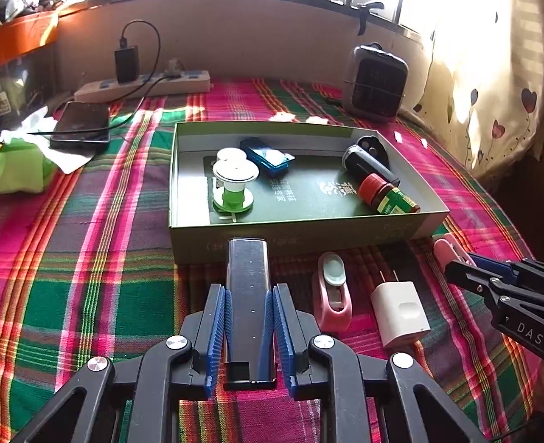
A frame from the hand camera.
From the camera, how far is the pink clip at column 332, row 293 in centimeters? Number only. Answer: 14.9
Determine whether the blue drive at column 266, row 157 or the plaid cloth at column 35, row 276 is closer to the camera. Answer: plaid cloth
What's the depth of the shallow green cardboard box at column 290, row 233 in this frame in centimeters? Number only. Answer: 16.6
Depth ordering question: point column 185, row 197 in front of the white plug at column 400, row 314 relative to the camera? (yes/no) Answer: no
Q: distance between the blue drive at column 266, row 157 and point column 39, row 198 in centimeters? Number only. Answer: 23.5
What's the depth of the black cylinder at column 366, row 165 in this frame in centimeters? Number only. Answer: 25.3
The green-and-white spool at column 234, row 186 — depth in centimeters? Number only. Answer: 19.2
